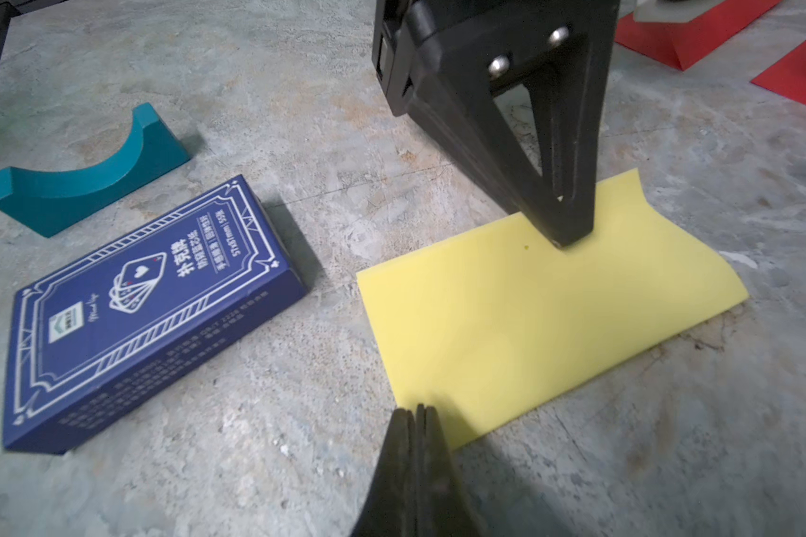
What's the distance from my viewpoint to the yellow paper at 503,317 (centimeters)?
11.1
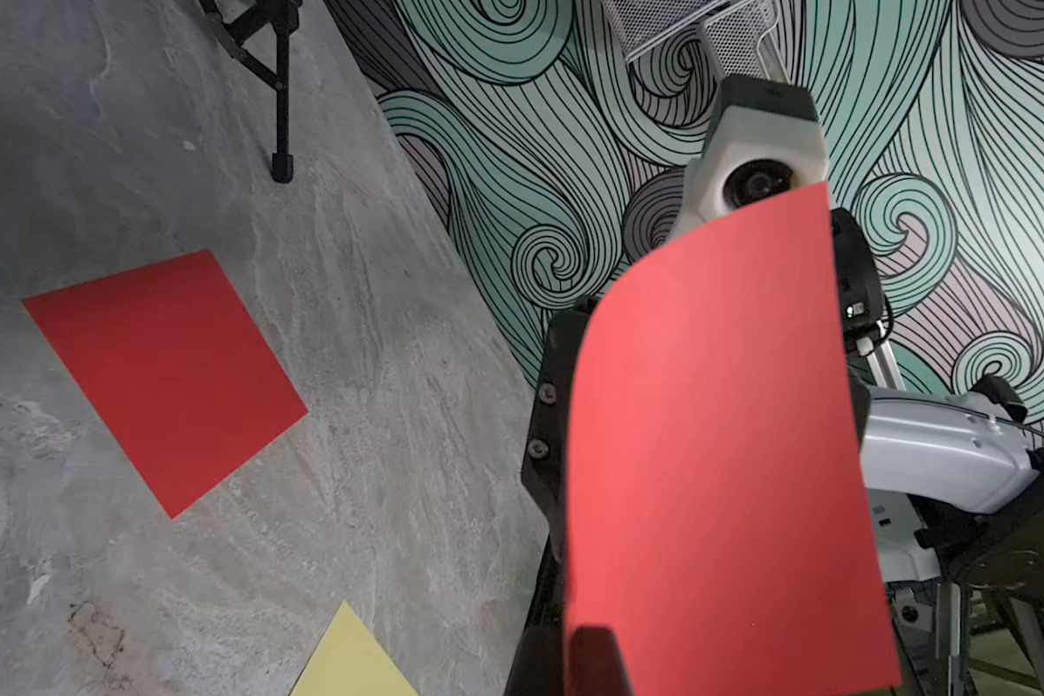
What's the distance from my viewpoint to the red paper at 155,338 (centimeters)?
33.1
